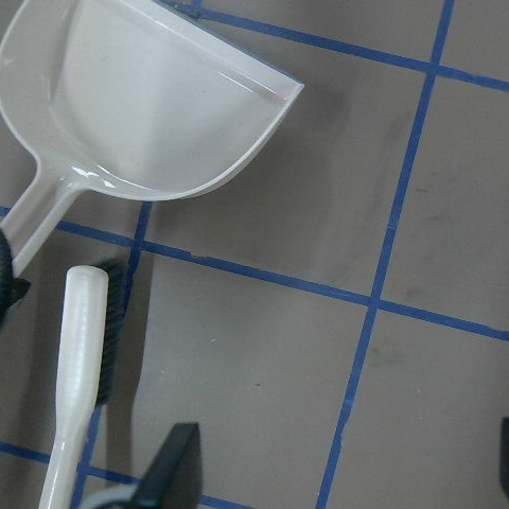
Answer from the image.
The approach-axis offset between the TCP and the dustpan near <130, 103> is 34.1 cm.
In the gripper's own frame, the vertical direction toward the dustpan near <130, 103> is up.
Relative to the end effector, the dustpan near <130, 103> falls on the left.
